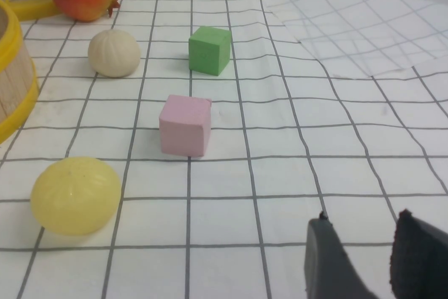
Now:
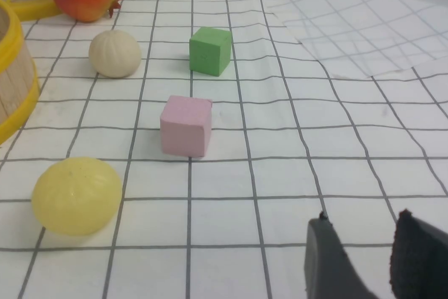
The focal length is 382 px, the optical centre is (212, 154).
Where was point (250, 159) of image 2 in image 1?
[250, 158]
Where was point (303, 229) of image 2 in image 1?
[303, 229]
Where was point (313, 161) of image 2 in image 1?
[312, 160]
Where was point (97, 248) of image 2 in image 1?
[96, 247]
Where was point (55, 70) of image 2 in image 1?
[54, 70]
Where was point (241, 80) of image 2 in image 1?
[240, 80]
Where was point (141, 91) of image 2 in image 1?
[140, 90]
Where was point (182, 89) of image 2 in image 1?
[181, 89]
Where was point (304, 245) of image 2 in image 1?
[304, 244]
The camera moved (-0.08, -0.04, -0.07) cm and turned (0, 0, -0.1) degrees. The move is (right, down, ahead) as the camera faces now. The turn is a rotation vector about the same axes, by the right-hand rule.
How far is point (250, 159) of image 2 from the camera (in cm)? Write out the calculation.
Match in image 1: (250, 158)
Lens distortion: small
Without the rotation = (250, 158) rotated by (0, 0, 0.1) degrees = (250, 158)
Disparity in y = 158 − 159 = -1 px, too small to triangulate
Depth by eye ≈ 30.9 cm
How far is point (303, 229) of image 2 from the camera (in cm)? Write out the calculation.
Match in image 1: (303, 229)
Lens distortion: small
Without the rotation = (303, 229) rotated by (0, 0, 0.1) degrees = (303, 229)
Disparity in x = 303 − 303 = 0 px, too small to triangulate
Depth by eye ≈ 26.0 cm
